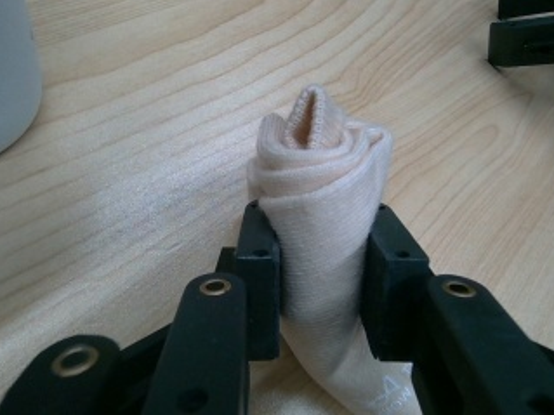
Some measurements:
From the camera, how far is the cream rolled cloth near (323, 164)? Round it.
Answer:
8 cm.
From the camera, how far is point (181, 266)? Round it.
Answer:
12 cm.
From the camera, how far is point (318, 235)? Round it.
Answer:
8 cm.
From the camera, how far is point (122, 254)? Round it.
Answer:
11 cm.
